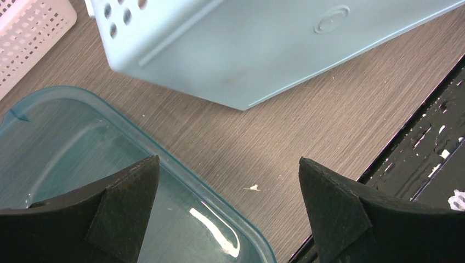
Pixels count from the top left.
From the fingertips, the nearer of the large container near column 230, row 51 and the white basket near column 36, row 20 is the large container.
